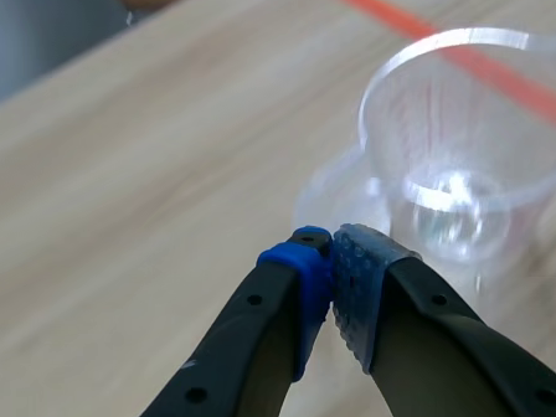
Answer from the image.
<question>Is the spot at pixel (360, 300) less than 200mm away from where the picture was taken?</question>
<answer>Yes.</answer>
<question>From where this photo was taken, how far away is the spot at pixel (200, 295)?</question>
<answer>About 280mm.</answer>
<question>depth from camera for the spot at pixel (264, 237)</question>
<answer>About 294mm.</answer>
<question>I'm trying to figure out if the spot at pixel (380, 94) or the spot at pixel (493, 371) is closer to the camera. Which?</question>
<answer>The spot at pixel (493, 371).</answer>
